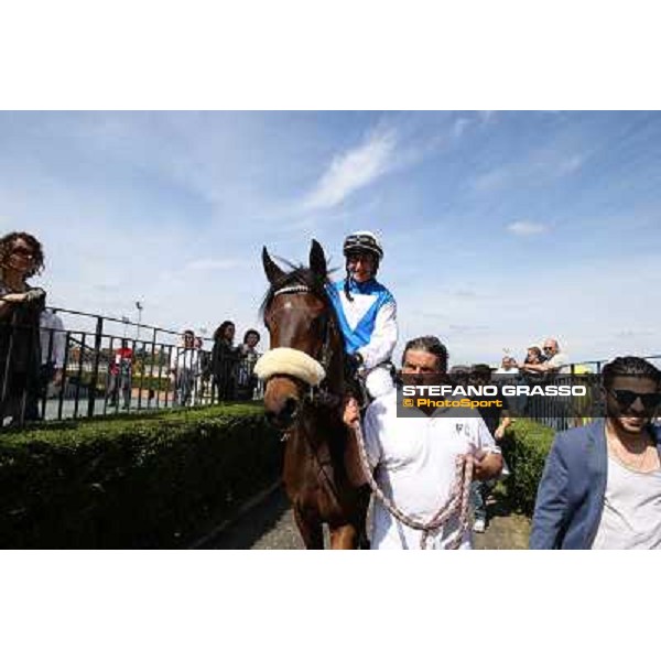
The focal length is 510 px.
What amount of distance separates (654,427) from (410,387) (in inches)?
48.6

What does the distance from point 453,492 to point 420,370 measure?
652 millimetres

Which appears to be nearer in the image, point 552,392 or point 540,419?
point 552,392

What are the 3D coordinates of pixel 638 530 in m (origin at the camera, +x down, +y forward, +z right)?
(0.96, 2.46, 1.47)

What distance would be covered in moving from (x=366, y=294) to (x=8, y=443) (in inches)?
103

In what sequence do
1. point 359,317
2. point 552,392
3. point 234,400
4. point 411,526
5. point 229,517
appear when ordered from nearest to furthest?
point 411,526
point 359,317
point 552,392
point 229,517
point 234,400

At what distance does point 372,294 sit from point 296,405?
1561mm

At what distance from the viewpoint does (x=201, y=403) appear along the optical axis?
28.2 feet

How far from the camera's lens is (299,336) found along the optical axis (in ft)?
10.2

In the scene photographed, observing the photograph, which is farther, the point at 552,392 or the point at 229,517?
the point at 229,517

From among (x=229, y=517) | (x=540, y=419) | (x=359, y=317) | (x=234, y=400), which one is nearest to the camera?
(x=359, y=317)

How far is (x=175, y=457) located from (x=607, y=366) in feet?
13.1

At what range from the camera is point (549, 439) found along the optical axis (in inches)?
245

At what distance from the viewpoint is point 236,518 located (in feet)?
22.1

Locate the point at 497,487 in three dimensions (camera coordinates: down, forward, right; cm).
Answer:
(293, 961, 312)

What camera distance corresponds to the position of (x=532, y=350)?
7516 millimetres

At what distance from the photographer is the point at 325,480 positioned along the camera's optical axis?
3.57 m

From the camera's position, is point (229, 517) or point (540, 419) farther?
point (540, 419)

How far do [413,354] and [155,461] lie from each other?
117 inches

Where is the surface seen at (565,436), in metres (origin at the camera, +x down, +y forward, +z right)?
(0.53, 2.54, 1.16)

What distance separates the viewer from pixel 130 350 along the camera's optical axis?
264 inches

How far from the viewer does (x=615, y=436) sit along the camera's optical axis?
2.56m

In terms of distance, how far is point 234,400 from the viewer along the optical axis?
9688 millimetres
